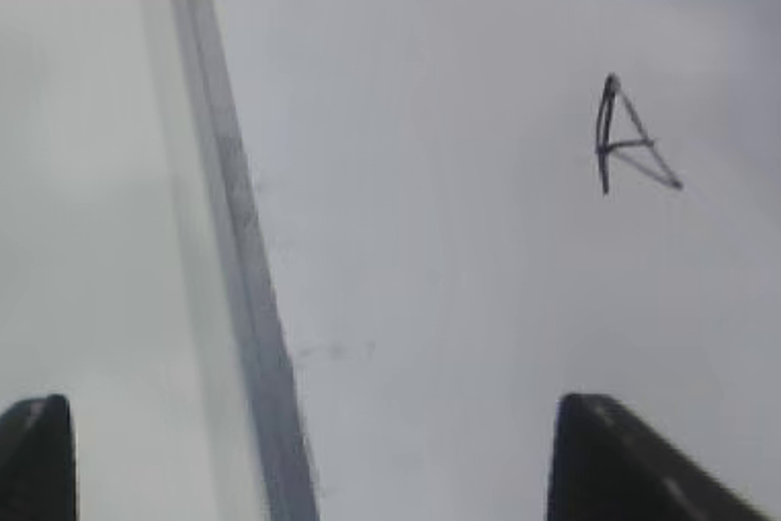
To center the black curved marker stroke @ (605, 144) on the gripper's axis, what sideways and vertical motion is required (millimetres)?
133 mm right, 63 mm down
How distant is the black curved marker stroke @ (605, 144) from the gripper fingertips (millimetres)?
approx 357 mm
